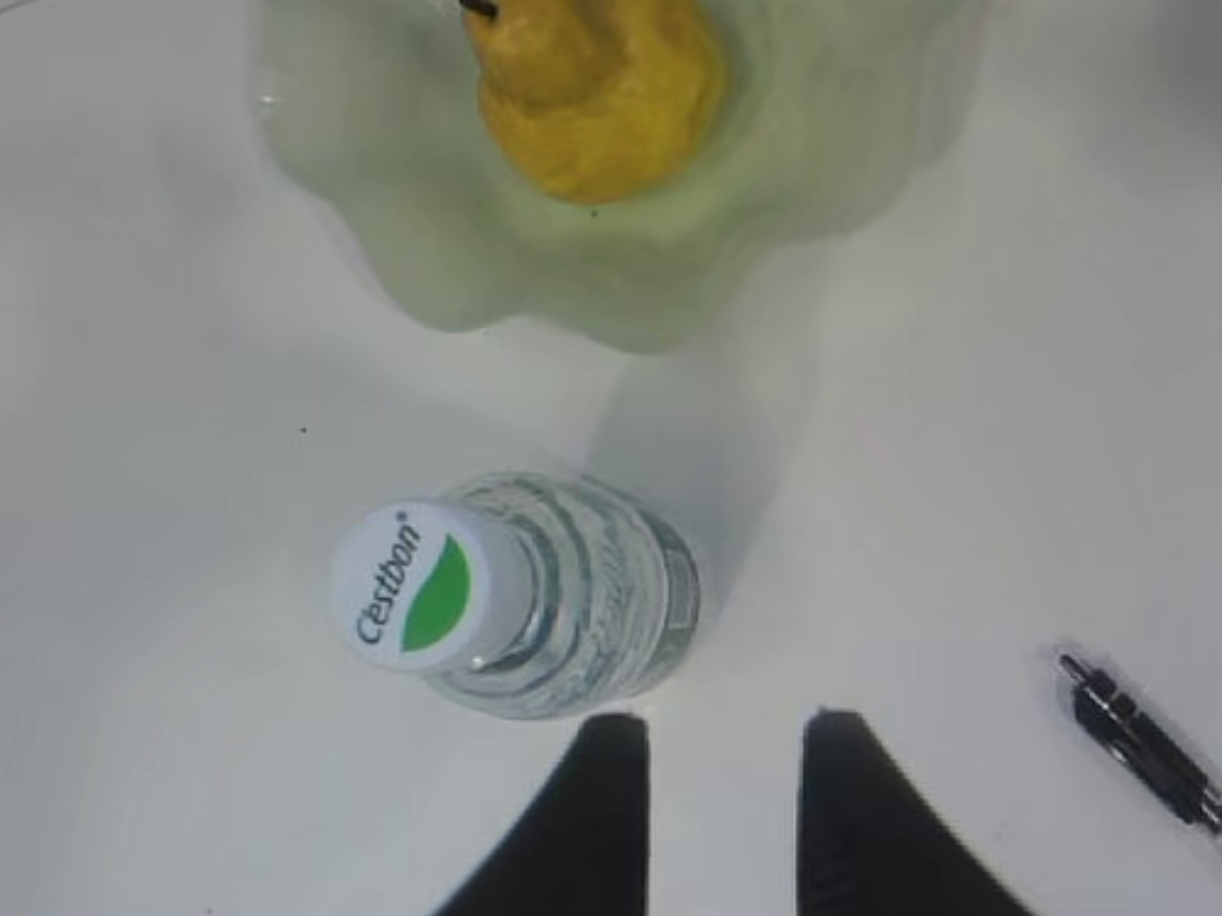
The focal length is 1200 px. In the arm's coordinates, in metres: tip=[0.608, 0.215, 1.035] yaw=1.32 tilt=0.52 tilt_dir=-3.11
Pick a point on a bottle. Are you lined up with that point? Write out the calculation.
Bottle: pixel (537, 596)
Where the gripper would land: (842, 693)
Offset right in the picture ≈ -0.052 m
Offset up in the picture ≈ 0.024 m
Picture right, in the arm's axes = (cos(yaw), sin(yaw)) = (cos(1.32), sin(1.32)) = (0.248, 0.969)
Picture up, in the arm's axes = (-sin(yaw), cos(yaw)) = (-0.969, 0.248)
Move = offset right · picture right + offset up · picture up = -0.052 · (0.248, 0.969) + 0.024 · (-0.969, 0.248) = (-0.036, -0.044) m
New position = tip + move = (0.608, 0.215) + (-0.036, -0.044) = (0.572, 0.171) m
Length of the move = √((-0.036)² + (-0.044)²) = 0.057 m
Lined up (within 0.02 m)? 0.057 ≥ 0.02, so no
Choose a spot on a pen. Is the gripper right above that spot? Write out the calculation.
Pen: pixel (1108, 713)
Where the gripper would land: (842, 693)
Offset right in the picture ≈ 0.078 m
Offset up in the picture ≈ -0.005 m
Picture right, in the arm's axes = (cos(yaw), sin(yaw)) = (cos(1.32), sin(1.32)) = (0.248, 0.969)
Picture up, in the arm's axes = (-sin(yaw), cos(yaw)) = (-0.969, 0.248)
Move = offset right · picture right + offset up · picture up = 0.078 · (0.248, 0.969) + (-0.005) · (-0.969, 0.248) = (0.024, 0.074) m
New position = tip + move = (0.608, 0.215) + (0.024, 0.074) = (0.632, 0.289) m
Length of the move = √(0.024² + 0.074²) = 0.078 m
Lined up (within 0.02 m)? 0.078 ≥ 0.02, so no
